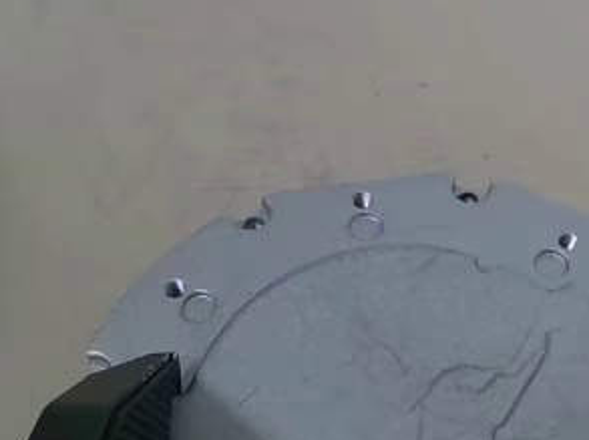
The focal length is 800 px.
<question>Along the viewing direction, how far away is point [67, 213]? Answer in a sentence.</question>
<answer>It's about 15.4 cm away.</answer>
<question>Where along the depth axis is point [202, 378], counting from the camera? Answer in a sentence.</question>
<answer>I'd say 9.8 cm.</answer>
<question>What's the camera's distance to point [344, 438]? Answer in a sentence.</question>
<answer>The depth is 9.1 cm.</answer>
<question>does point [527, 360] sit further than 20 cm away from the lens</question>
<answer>no</answer>
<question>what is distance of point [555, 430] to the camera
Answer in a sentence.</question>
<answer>The depth is 8.9 cm.</answer>
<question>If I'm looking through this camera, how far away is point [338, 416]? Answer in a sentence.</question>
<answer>It's roughly 9.2 cm from the lens.</answer>
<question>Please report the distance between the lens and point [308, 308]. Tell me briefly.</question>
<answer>Maybe 10.1 cm.</answer>
